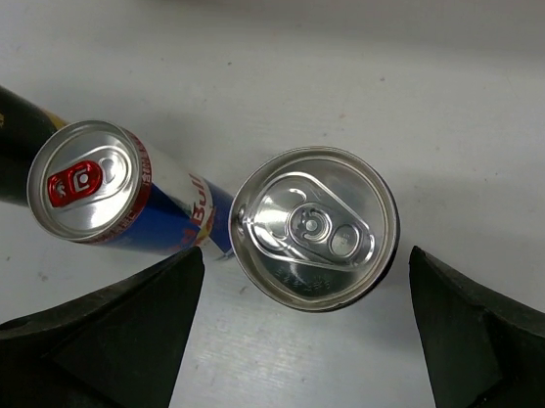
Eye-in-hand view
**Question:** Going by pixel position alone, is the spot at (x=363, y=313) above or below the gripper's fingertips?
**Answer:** In the image, the spot at (x=363, y=313) is below the gripper's fingertips.

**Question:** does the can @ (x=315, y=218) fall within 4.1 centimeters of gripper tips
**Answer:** yes

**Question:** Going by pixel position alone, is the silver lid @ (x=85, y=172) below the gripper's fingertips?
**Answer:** No.

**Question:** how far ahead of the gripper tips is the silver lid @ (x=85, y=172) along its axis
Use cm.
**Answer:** Roughly 3.0 centimeters ahead of the tips.

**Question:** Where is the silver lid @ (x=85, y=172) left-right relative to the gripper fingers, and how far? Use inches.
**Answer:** Roughly 3.5 inches to the left for the silver lid @ (x=85, y=172).

